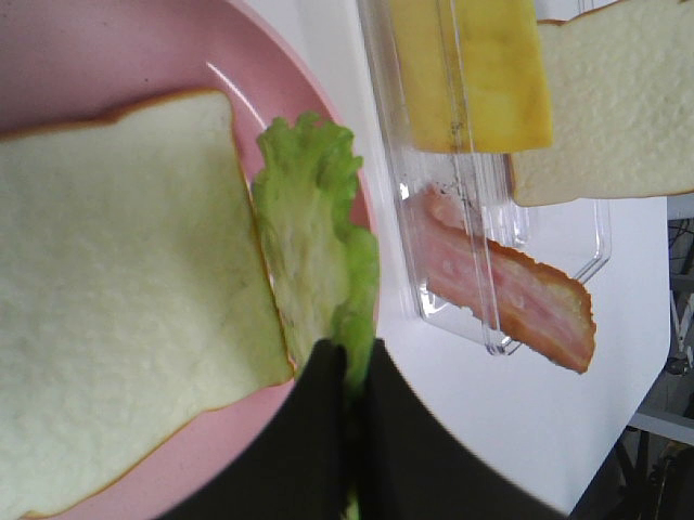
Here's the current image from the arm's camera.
Pick the farther one: pixel <429, 155> or pixel <471, 497>.
Answer:
pixel <429, 155>
Which would the camera see as farther away: pixel <191, 64> or pixel <656, 187>?
Answer:
pixel <656, 187>
Between pixel <428, 504> and pixel <120, 202>, which is at greater depth?
Answer:
pixel <120, 202>
does the camera sit more than 430 centimetres from pixel <684, 356>
Return a boolean.
Answer:
false
From pixel <120, 202>, how far is pixel <471, 497>?
Answer:
12.1 centimetres
